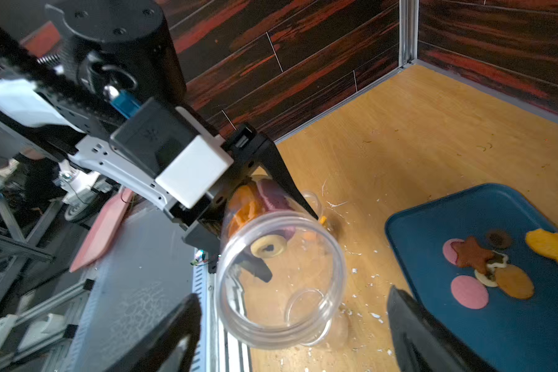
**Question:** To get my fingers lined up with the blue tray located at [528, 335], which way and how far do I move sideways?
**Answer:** Approximately 29.8 cm to the right.

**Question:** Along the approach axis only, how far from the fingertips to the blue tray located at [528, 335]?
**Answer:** Looks like 9.5 cm.

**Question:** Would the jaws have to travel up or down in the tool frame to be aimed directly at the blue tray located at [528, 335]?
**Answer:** You'd move down.

